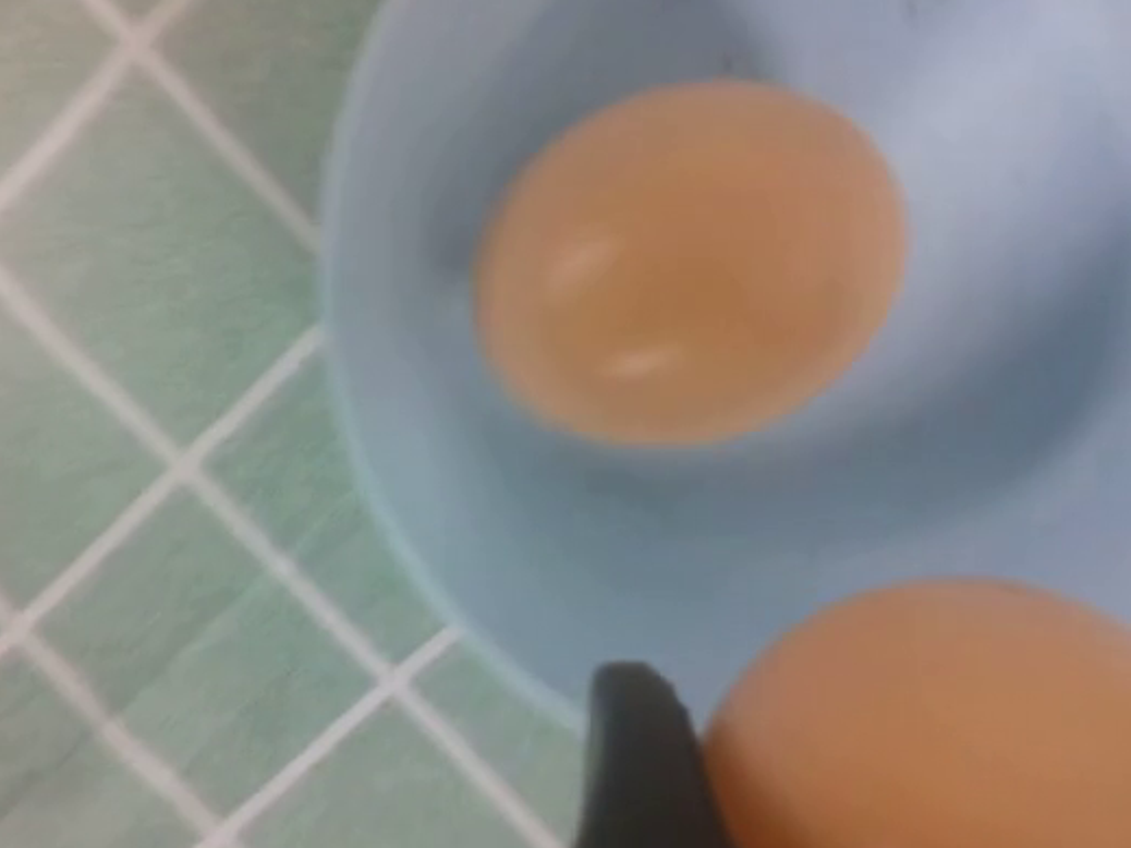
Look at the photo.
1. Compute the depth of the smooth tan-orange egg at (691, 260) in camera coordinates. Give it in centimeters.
16.0 centimeters
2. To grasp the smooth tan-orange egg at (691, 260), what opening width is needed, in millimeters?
54 millimeters
